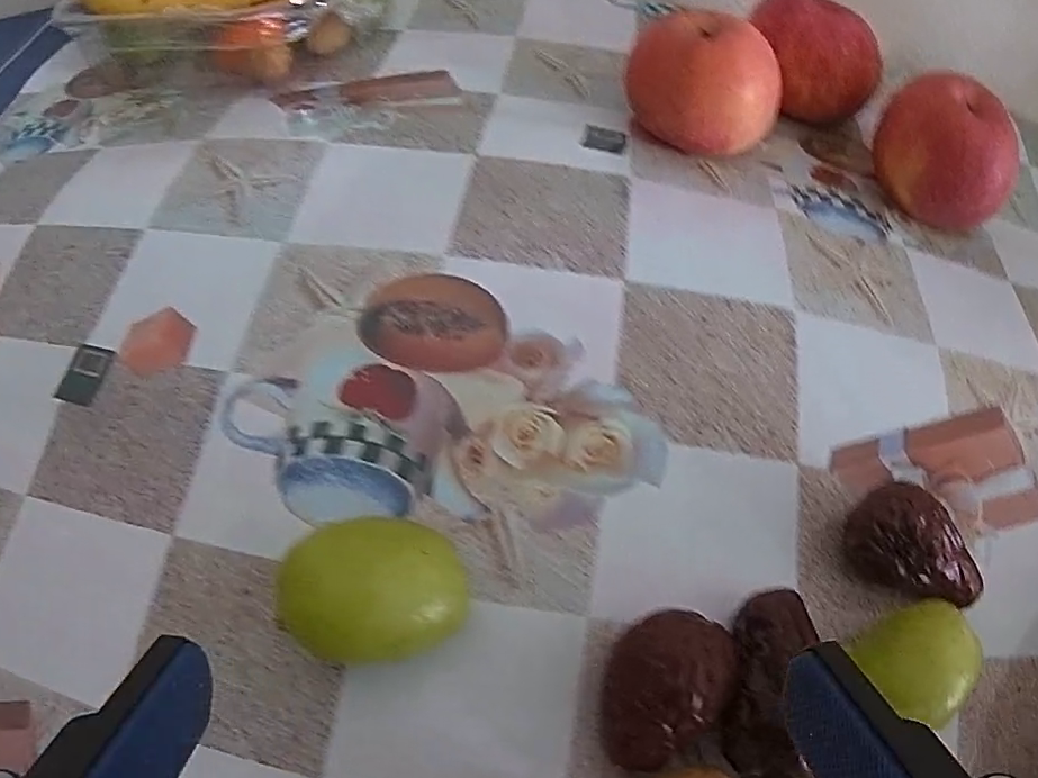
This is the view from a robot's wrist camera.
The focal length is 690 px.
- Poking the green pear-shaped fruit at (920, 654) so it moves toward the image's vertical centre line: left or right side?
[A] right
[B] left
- A
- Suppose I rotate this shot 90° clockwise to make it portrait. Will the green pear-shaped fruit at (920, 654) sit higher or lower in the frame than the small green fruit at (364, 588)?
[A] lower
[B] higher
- A
